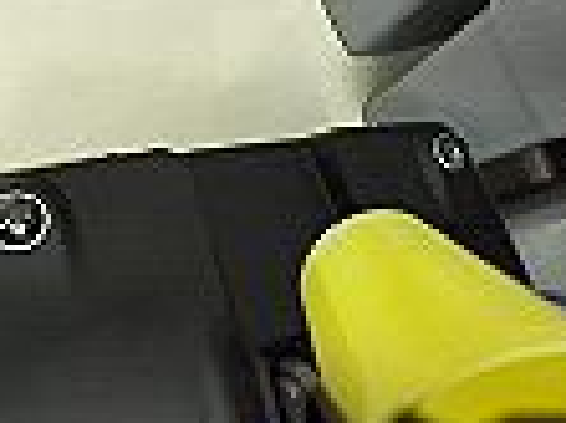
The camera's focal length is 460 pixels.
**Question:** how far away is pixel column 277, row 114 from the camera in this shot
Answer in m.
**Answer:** ~0.91 m

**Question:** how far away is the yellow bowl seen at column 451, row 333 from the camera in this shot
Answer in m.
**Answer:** ~0.13 m

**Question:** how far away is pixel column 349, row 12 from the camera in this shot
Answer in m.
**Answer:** ~0.98 m

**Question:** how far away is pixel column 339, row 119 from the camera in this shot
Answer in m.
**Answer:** ~0.98 m

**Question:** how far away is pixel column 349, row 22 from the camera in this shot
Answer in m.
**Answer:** ~0.99 m

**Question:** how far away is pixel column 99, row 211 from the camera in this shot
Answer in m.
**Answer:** ~0.44 m

